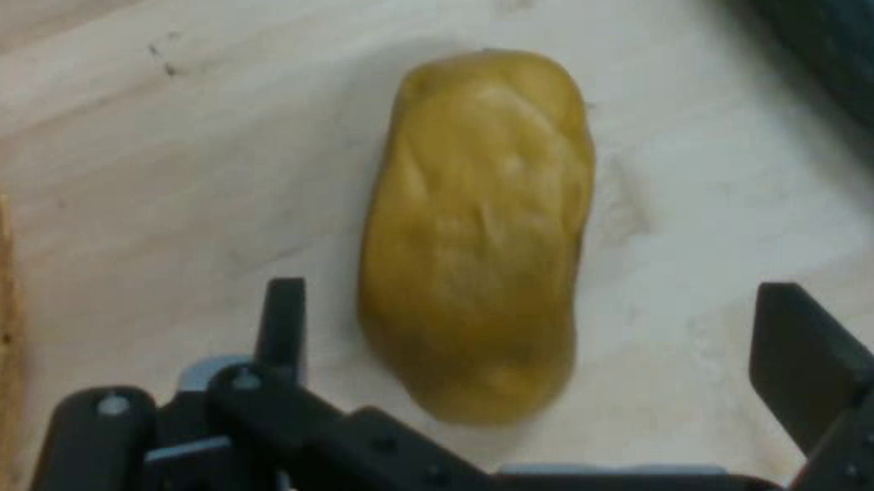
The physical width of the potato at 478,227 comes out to 0.049 m.
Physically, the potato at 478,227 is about 0.089 m in length.
